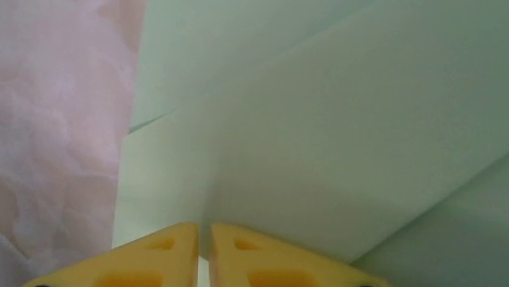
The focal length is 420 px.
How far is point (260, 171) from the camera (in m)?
0.081
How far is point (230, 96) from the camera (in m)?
0.082
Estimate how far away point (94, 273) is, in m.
0.068
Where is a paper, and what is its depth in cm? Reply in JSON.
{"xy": [328, 147], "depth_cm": 7.3}
